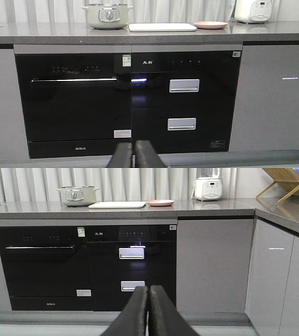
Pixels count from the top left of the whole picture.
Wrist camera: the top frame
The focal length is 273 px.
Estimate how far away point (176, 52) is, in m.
1.442
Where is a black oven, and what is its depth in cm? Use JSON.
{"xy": [78, 103], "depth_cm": 150.1}
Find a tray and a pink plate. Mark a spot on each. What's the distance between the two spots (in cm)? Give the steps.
Tray: pixel (163, 27), depth ≈ 158.9 cm
Pink plate: pixel (210, 25), depth ≈ 157.4 cm
Difference in the image plane ≈ 27.3 cm
Depth difference = 158.9 − 157.4 = 1.5 cm
Total distance = √(difference in the image plane² + depth difference²) = √(27.3² + 1.5²) = 27.3 cm
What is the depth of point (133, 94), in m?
1.510
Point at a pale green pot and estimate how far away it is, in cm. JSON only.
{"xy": [107, 16], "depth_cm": 152.5}
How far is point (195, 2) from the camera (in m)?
1.983
